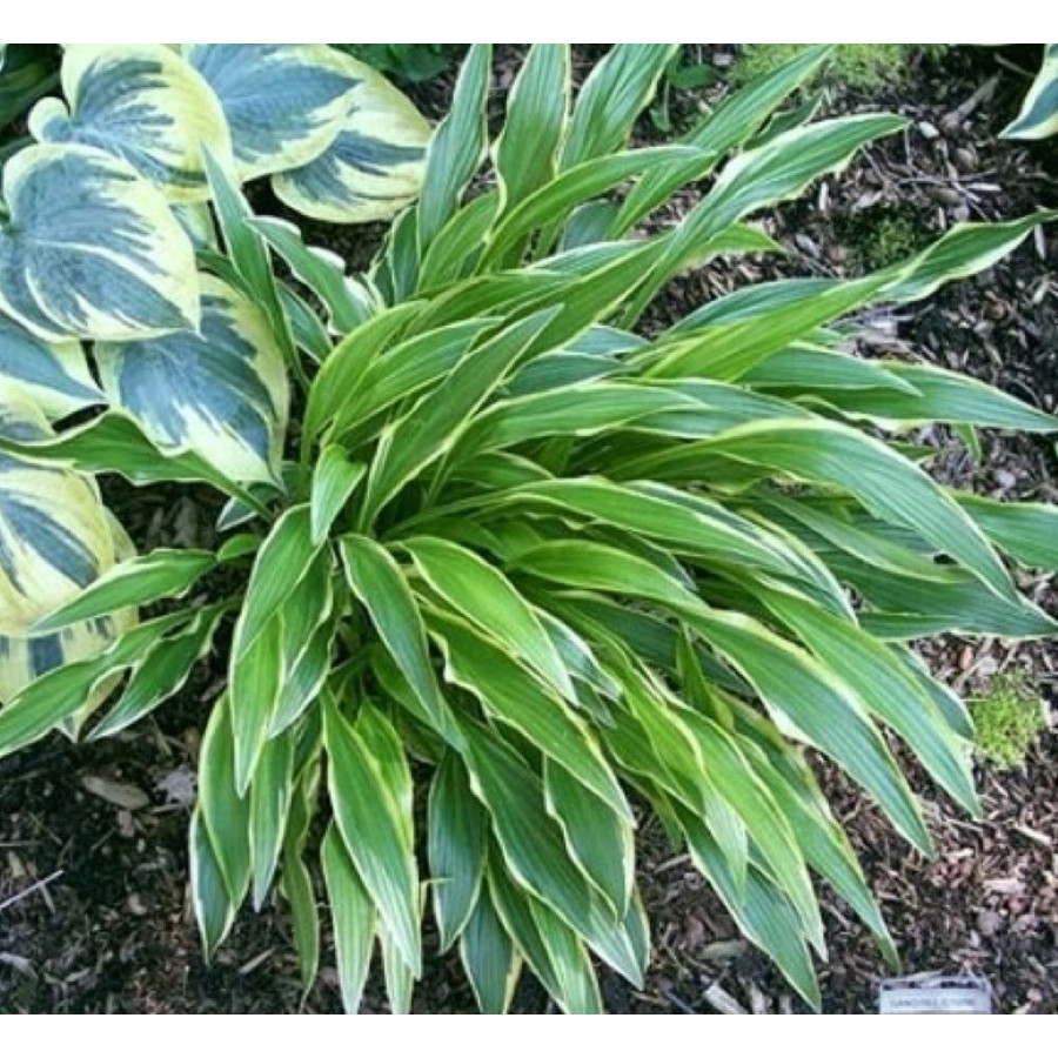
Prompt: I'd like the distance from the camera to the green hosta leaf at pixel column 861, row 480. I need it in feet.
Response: 4.2 feet from the camera.

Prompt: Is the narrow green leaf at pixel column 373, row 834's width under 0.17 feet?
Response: Yep.

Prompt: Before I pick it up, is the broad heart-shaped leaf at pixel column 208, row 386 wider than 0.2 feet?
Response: Yep.

